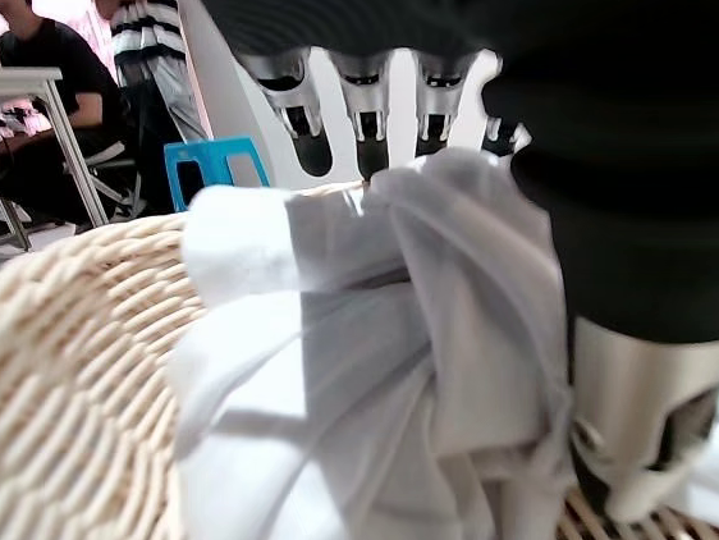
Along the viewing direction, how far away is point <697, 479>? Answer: Roughly 10.3 centimeters.
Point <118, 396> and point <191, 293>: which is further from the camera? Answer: Point <191, 293>.
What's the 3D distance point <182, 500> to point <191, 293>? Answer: Roughly 14.4 centimeters.
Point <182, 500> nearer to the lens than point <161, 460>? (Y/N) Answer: Y.
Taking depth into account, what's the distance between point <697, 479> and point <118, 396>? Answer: Roughly 20.9 centimeters.
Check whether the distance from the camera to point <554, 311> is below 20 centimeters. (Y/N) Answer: Y.
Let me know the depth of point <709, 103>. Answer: Roughly 4.2 centimeters.
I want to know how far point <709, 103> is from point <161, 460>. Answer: Roughly 20.0 centimeters.
